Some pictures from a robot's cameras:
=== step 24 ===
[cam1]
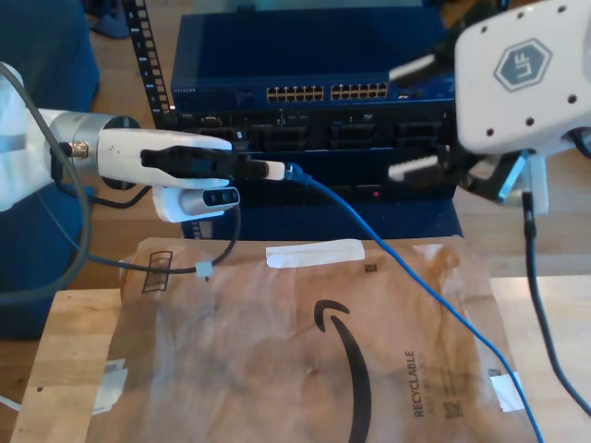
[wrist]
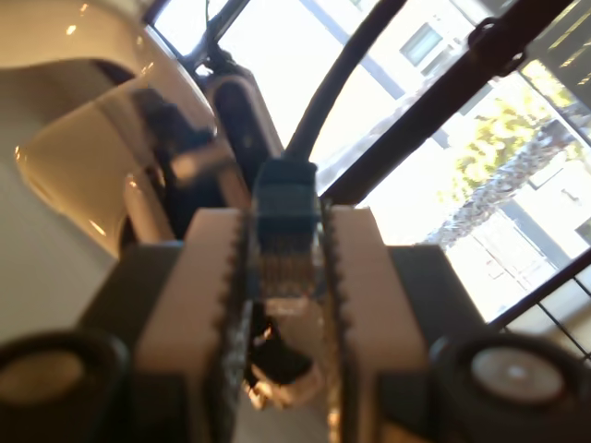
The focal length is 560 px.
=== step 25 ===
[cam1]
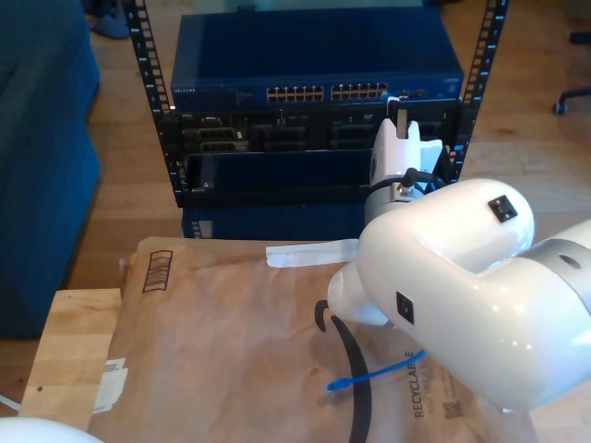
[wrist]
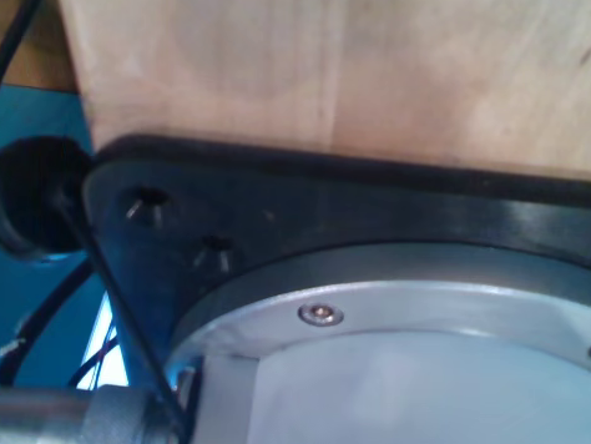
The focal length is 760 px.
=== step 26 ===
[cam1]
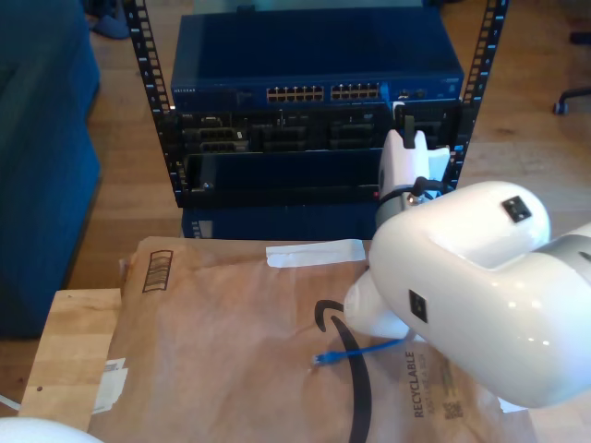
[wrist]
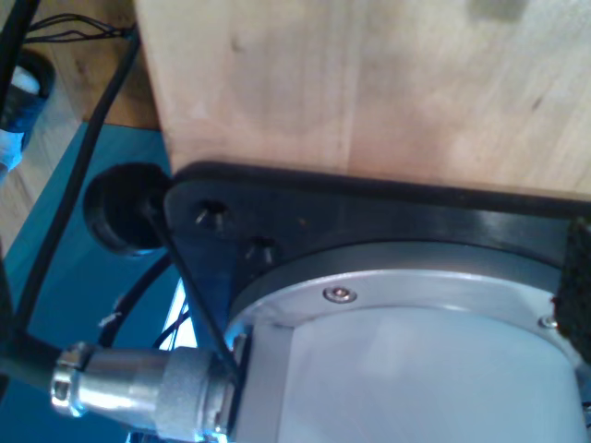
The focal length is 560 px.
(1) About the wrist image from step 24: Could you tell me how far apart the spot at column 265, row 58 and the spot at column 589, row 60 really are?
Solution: Around 1.81 m.
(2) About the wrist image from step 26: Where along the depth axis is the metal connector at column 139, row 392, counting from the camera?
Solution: Looks like 0.14 m.
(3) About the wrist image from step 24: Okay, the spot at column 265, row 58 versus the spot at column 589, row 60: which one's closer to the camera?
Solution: The spot at column 589, row 60, it seems.
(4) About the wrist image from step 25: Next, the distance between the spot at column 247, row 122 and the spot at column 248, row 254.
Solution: My estimate is 0.03 m.
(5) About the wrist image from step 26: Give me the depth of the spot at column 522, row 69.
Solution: About 0.10 m.
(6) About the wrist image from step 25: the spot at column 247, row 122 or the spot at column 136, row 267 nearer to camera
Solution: Pretty sure it's the spot at column 247, row 122.
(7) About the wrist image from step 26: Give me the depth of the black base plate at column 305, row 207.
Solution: Around 0.12 m.
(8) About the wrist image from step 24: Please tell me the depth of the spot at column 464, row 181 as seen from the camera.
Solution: Close to 3.28 m.
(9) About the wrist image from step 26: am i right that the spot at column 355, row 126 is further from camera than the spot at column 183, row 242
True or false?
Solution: false
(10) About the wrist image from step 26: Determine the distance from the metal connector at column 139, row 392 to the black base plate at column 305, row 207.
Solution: I get 0.06 m.
